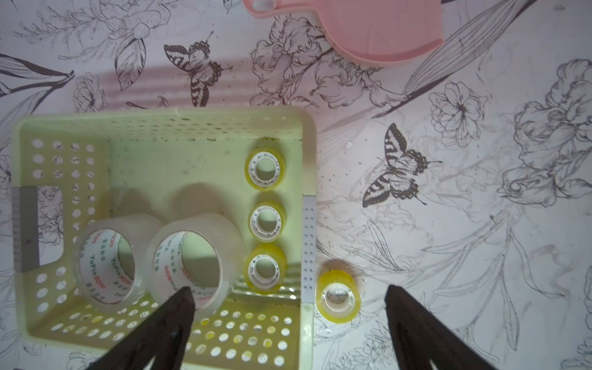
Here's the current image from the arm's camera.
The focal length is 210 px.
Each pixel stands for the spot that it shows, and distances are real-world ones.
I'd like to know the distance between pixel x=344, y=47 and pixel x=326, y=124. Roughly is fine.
I'd say 0.08m.
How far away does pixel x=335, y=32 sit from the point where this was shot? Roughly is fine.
It's roughly 0.23m from the lens.
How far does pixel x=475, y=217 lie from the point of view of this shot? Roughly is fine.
Estimated at 0.22m.
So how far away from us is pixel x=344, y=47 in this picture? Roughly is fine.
Looks like 0.23m.
